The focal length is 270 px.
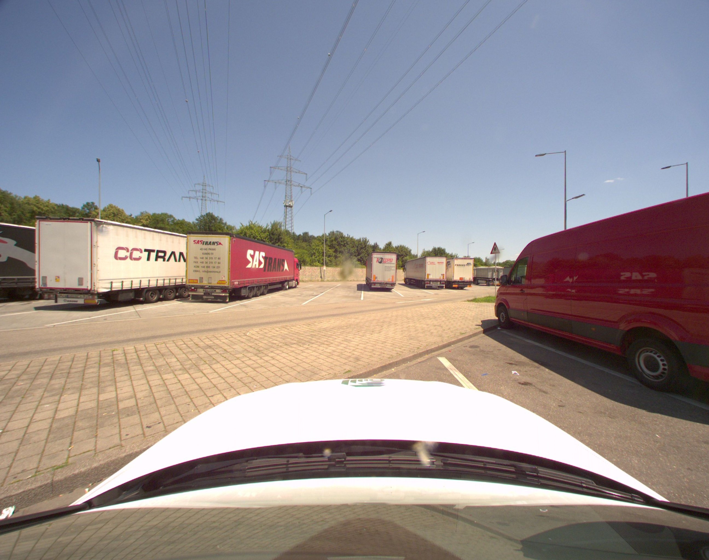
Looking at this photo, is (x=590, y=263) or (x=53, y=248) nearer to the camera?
(x=590, y=263)

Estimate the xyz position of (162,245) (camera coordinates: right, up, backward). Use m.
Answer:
(-11.27, 1.82, -15.13)

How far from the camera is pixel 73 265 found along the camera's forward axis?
11439 millimetres

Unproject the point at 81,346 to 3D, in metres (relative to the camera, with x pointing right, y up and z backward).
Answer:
(-6.12, -1.48, -5.85)

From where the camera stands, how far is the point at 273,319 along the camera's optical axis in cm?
966

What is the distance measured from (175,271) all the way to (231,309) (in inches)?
244

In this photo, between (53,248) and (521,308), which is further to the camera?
(53,248)

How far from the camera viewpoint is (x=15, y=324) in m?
8.99

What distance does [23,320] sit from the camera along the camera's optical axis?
31.9 ft

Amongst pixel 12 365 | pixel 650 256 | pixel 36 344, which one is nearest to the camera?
pixel 650 256

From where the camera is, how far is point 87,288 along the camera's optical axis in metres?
11.4

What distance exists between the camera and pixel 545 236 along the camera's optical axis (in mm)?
6153

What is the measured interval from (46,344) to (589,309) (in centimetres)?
1137

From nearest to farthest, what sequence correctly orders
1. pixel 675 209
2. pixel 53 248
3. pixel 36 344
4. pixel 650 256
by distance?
pixel 675 209 → pixel 650 256 → pixel 36 344 → pixel 53 248

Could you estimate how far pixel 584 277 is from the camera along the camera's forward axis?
4.82 meters

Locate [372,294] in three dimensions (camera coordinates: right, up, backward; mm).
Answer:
(1158, -1402, -23414)

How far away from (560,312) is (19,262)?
23.4 m

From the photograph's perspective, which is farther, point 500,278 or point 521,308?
point 500,278

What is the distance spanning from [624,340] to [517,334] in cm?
302

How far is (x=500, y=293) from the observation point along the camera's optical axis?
8278 mm

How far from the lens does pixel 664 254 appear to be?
349cm

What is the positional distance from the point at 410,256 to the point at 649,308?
70028 millimetres

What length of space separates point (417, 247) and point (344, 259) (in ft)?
72.1
